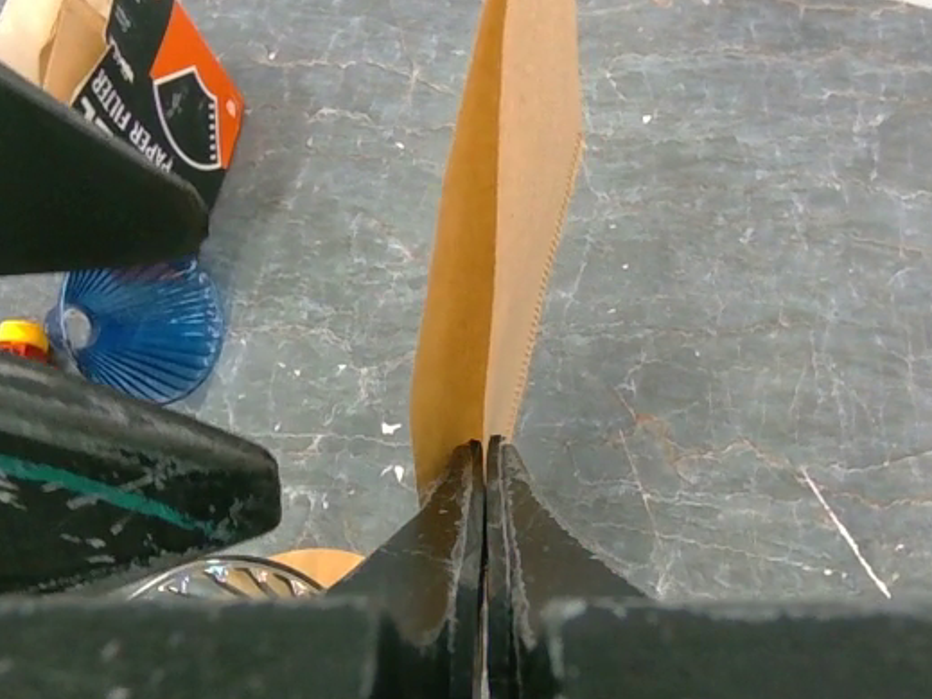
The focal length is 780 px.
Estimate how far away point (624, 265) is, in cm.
42.6
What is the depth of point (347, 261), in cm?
45.4
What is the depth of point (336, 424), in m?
0.42
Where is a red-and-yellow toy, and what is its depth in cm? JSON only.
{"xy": [26, 329], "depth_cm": 44.7}
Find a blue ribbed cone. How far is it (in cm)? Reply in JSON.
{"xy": [148, 311], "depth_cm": 44.9}
